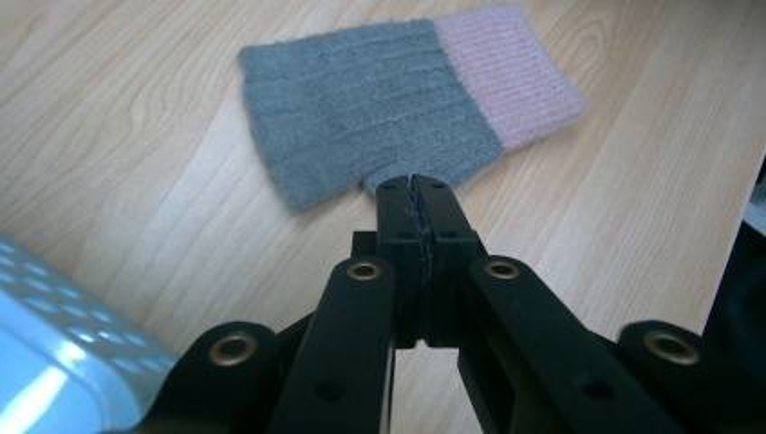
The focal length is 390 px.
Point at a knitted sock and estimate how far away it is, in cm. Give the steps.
Location: (382, 102)
Edge pixels: (251, 131), (565, 81)
Apparent size = √((565 − 251)² + (131 − 81)²) = 318 px
Real size ≈ 16.1 cm
Depth = focal length × real size / apparent size = 390 × 16.1 / 318 = 19.7 cm
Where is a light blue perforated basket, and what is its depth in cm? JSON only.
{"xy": [85, 366], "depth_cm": 7.8}
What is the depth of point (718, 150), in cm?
21.5
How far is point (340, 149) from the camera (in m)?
0.19
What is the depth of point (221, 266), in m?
0.17
